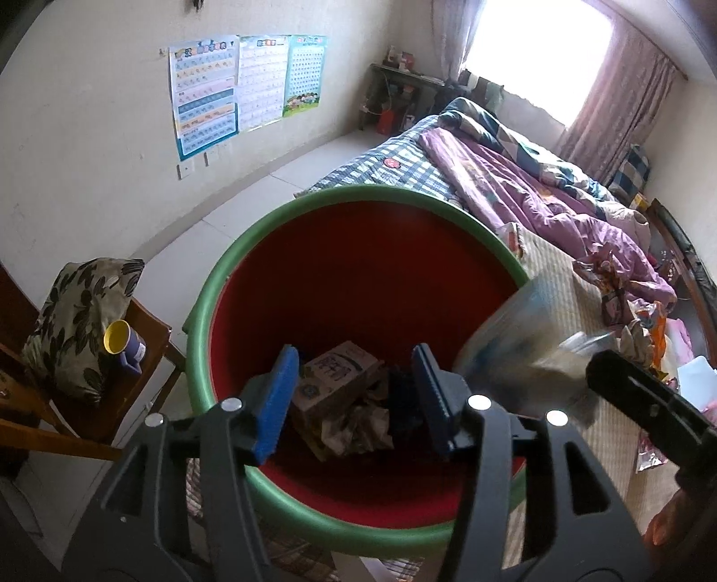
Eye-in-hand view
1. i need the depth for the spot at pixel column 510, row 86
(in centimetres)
The spot at pixel column 510, row 86 sits about 183.0 cm away.
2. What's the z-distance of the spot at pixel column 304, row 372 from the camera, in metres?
It's roughly 0.275 m from the lens.
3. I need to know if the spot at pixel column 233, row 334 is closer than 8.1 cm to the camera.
no
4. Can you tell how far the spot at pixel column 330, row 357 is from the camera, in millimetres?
Roughly 296 mm.
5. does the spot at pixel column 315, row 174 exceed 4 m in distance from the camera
no
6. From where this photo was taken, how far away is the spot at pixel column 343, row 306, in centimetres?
Depth: 27.5 cm.
